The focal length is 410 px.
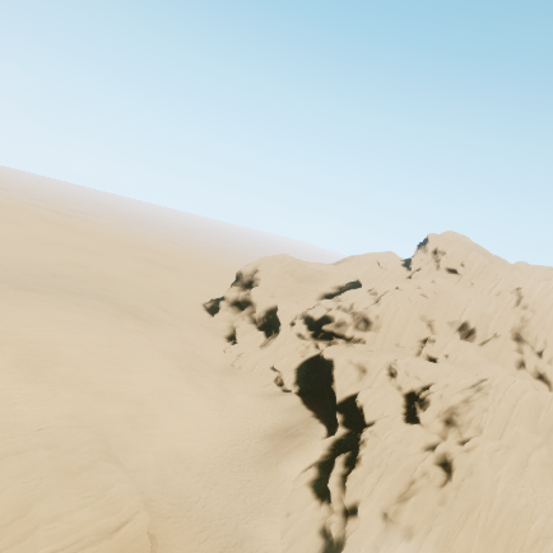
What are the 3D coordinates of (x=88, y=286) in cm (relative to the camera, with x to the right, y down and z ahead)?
(-3466, 232, 7568)

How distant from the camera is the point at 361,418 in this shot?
36489 millimetres

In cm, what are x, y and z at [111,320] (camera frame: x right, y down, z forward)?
(-1984, 562, 4881)

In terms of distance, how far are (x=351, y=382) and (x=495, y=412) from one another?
15515 millimetres

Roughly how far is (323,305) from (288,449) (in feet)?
87.9

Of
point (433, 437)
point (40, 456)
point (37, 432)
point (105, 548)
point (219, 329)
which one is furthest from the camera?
point (219, 329)

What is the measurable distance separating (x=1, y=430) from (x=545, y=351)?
173 ft

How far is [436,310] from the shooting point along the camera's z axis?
161ft

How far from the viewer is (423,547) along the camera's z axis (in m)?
21.8

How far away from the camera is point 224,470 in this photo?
31.2 meters

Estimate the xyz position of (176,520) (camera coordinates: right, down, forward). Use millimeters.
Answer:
(-6567, 16113, 24997)

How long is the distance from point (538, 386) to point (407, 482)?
26.5 metres

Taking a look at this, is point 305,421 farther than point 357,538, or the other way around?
point 305,421

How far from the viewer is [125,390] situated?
34854 millimetres

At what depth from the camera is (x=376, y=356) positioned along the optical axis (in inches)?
1785

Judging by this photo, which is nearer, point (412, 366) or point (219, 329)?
point (412, 366)

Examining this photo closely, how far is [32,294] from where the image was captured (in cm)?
4681

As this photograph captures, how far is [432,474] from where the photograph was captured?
26.1 m

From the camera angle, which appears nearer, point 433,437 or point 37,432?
point 37,432

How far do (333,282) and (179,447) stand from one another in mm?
47125

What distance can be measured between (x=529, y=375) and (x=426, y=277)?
19679 mm

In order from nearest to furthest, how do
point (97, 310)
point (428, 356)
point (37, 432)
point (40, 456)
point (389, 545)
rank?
point (40, 456) → point (37, 432) → point (389, 545) → point (428, 356) → point (97, 310)

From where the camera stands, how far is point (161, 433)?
32057 millimetres
